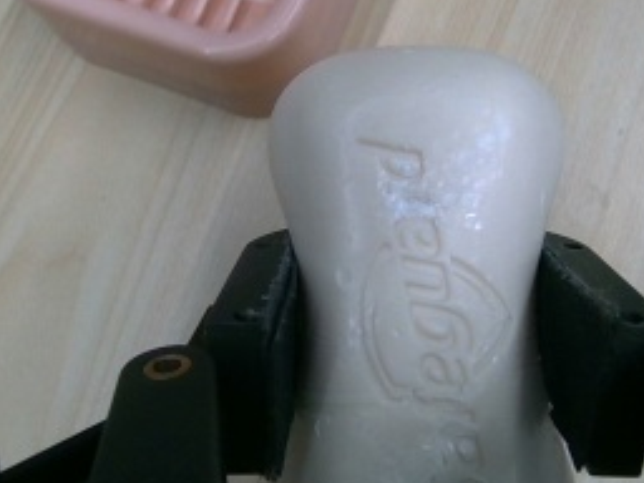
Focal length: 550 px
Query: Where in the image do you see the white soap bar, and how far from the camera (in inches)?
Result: (418, 277), 2.8 inches
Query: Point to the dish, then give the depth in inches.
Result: (189, 6), 5.7 inches
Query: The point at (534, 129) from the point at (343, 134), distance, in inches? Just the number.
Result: 1.1
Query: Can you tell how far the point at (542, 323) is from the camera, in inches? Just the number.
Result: 3.2
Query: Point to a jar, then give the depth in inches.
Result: Not visible.
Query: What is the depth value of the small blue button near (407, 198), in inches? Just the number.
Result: Small blue button not visible.
